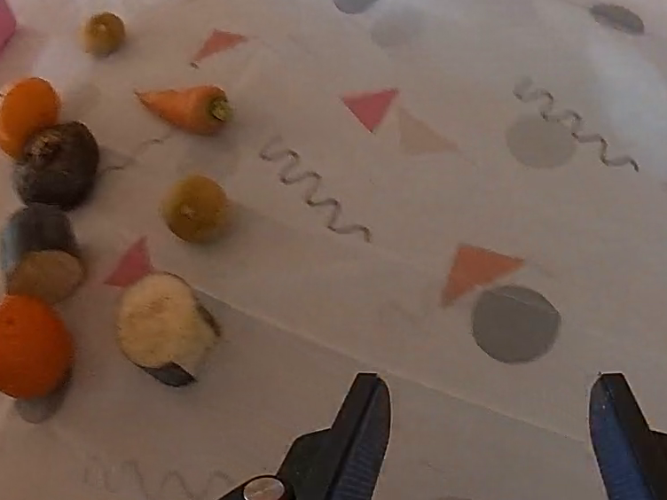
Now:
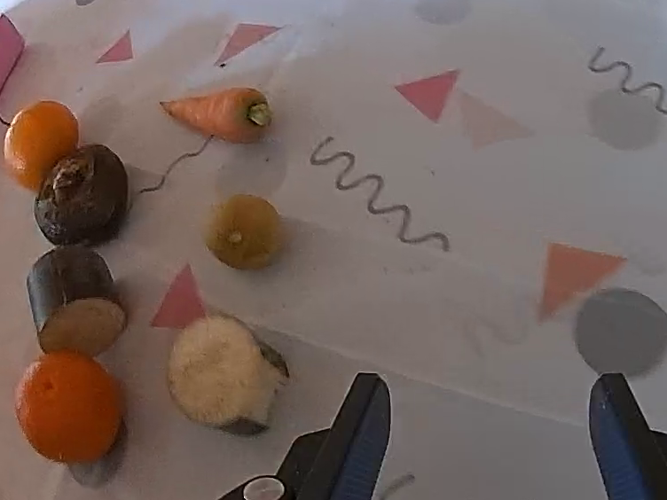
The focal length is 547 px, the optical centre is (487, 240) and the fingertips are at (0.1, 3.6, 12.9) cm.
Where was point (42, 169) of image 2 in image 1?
[24, 138]
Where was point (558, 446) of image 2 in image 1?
[447, 416]
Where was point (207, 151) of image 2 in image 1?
[171, 139]
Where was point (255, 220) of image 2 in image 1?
[206, 198]
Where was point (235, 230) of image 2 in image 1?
[188, 205]
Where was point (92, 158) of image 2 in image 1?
[71, 132]
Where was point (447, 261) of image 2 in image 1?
[367, 251]
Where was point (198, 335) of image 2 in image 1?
[145, 288]
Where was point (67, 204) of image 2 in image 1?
[45, 170]
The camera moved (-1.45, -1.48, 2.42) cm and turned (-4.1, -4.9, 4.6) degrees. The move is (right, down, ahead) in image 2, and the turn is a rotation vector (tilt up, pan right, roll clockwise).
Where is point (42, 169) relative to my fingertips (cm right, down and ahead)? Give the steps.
In image 1: (24, 138)
Lens distortion: too large to triangulate
Estimated depth ≈ 17.7 cm
Right of the camera ≈ -19.3 cm
Down from the camera ≈ -3.1 cm
Offset = (right, down, depth) − fingertips = (-19.3, -3.1, 17.7) − (0.1, 3.6, 12.9) = (-19.4, -6.7, 4.8) cm
Would the fingertips close on that exact spot? no
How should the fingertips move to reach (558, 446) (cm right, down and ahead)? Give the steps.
In image 1: (447, 416)
Lens distortion: small
Corrected for the turn = (447, 416) rotated by (4.1, 4.9, -4.6) degrees = (507, 374)
Parallax in y = 374 − 446 = -72 px
Pixels from centre = 374 − 240 = 134 px
Depth = (focal length × move down − pixels from centre × move ahead) ÷ parallax = (547 × (-1.48) − 134 × 2.42) ÷ (-72) = (-809.56 − 324.28) ÷ (-72) = -1133.84 ÷ (-72) = 15.7 cm
Right of the camera ≈ 2.1 cm
Down from the camera ≈ 6.3 cm
Offset = (right, down, depth) − fingertips = (2.1, 6.3, 15.7) − (0.1, 3.6, 12.9) = (2.0, 2.7, 2.8) cm
Would the fingertips close on that exact spot? no
